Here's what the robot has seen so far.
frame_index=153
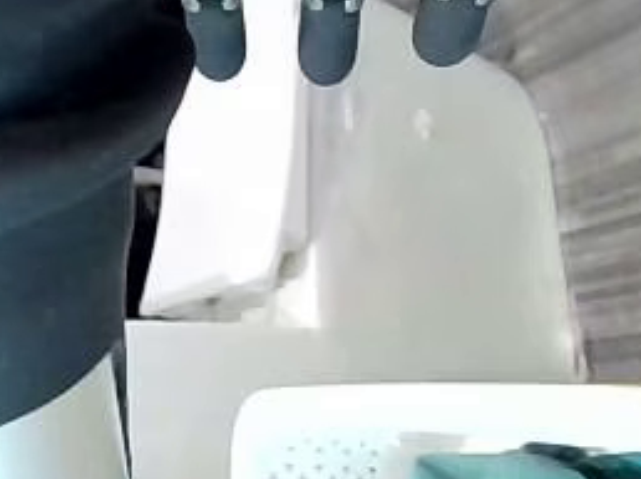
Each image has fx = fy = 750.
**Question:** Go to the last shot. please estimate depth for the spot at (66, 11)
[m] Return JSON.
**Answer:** {"estimate_m": 0.048}

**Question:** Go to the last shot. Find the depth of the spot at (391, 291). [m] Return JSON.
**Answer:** {"estimate_m": 0.749}

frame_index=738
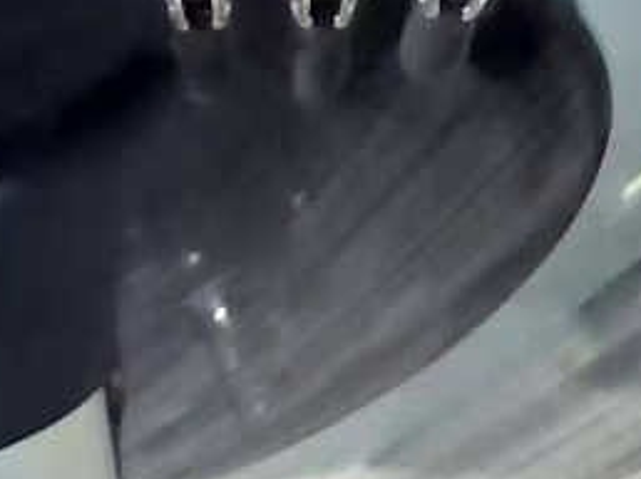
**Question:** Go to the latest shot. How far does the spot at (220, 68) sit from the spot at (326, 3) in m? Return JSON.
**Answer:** {"estimate_m": 0.027}

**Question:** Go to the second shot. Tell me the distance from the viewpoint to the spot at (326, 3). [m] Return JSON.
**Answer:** {"estimate_m": 0.157}

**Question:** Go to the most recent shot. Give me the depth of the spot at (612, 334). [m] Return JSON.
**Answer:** {"estimate_m": 0.677}

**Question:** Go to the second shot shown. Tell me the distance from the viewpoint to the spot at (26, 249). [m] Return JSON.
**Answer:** {"estimate_m": 0.063}

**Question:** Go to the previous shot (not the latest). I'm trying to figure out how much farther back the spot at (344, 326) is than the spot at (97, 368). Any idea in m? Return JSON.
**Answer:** {"estimate_m": 0.633}

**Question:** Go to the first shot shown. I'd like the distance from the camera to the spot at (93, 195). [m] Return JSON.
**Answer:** {"estimate_m": 0.063}

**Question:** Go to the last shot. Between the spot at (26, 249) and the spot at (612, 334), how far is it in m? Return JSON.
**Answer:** {"estimate_m": 0.679}

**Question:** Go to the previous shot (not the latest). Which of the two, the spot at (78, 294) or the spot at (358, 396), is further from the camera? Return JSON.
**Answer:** {"estimate": "spot at (358, 396)"}

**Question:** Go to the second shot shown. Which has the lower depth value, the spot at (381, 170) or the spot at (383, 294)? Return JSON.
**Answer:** {"estimate": "spot at (381, 170)"}

